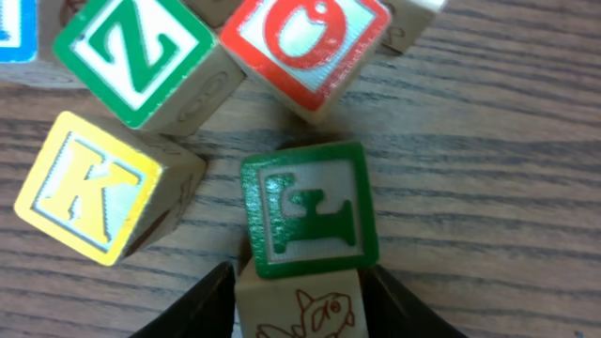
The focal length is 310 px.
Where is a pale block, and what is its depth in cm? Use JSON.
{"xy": [114, 179], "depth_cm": 7.3}
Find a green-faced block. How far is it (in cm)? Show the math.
Position in the image: (305, 183)
Edges: (300, 147), (318, 273)
Apparent span = √((318 − 300)² + (273 − 147)²) = 127 px
True span ≈ 2.9 cm
Depth = focal length × true span / apparent span = 310 × 2.9 / 127 = 7.1 cm
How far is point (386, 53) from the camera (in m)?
0.098
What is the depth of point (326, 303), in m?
0.071
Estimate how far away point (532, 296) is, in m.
0.098
